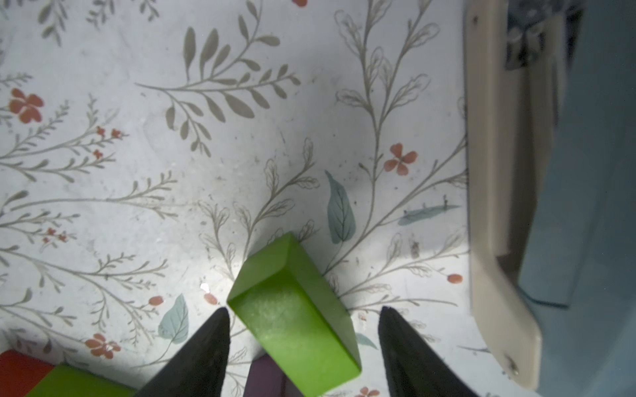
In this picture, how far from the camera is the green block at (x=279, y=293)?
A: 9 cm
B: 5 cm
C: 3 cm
A: 9 cm
